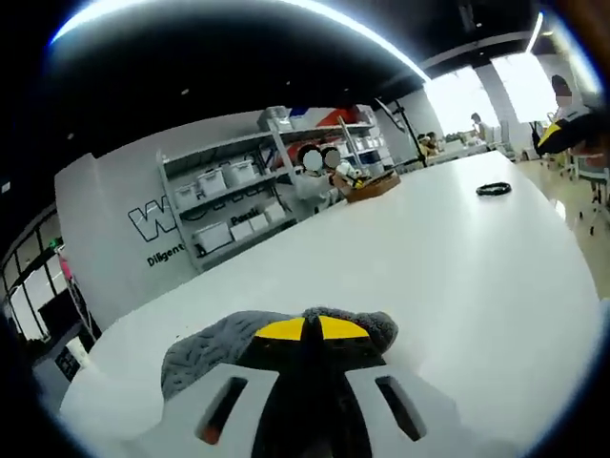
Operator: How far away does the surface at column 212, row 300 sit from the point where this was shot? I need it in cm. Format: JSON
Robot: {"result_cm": 48.0}
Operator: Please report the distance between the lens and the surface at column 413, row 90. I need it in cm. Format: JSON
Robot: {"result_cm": 393.4}
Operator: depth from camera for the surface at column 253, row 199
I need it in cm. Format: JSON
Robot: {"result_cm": 283.6}
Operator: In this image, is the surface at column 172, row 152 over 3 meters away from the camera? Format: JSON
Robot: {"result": false}
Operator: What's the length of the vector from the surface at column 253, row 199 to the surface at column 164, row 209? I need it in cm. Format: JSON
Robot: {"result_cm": 128.0}
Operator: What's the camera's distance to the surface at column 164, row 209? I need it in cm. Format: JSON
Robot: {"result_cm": 204.9}
